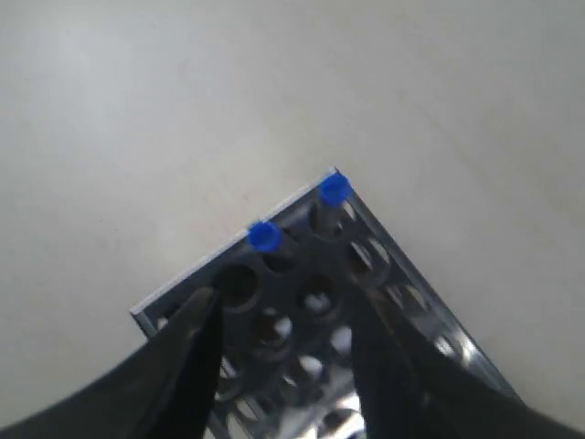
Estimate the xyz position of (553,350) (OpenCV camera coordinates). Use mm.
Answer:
(157, 89, 272)

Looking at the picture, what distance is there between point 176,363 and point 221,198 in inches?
8.20

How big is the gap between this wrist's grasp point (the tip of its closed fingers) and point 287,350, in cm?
7.9

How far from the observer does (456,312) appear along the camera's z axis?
27.6 cm

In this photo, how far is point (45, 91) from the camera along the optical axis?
29.9 cm

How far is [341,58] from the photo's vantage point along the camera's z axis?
301mm

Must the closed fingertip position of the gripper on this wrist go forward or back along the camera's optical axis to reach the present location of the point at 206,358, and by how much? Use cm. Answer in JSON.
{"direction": "back", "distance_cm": 2.2}

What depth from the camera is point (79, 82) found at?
30.0 centimetres

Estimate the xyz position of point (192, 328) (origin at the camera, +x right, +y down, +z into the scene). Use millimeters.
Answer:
(-20, 26, 92)

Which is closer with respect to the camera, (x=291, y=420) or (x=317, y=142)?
(x=291, y=420)

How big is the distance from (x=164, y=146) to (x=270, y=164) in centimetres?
6.9

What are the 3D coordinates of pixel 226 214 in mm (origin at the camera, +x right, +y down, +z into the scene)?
(-41, 9, 283)

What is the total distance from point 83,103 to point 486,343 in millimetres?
295

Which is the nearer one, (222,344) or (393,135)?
(222,344)

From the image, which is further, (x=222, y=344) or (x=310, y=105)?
(x=310, y=105)

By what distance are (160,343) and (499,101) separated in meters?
0.278

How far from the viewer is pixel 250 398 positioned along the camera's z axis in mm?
189

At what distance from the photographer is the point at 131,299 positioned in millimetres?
274

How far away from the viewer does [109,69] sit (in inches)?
11.88

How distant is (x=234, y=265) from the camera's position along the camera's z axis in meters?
0.196

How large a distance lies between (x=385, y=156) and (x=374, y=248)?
4.18 inches

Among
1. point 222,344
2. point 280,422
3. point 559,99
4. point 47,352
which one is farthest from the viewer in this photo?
point 559,99

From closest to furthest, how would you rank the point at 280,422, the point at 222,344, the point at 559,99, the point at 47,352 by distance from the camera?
the point at 222,344 → the point at 280,422 → the point at 47,352 → the point at 559,99

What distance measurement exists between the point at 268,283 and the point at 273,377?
0.128 ft

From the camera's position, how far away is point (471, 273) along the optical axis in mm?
278

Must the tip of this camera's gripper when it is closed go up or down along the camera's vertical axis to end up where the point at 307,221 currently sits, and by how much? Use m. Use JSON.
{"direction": "up", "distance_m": 0.023}

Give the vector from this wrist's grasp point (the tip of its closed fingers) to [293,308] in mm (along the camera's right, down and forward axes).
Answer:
(2, 14, 74)
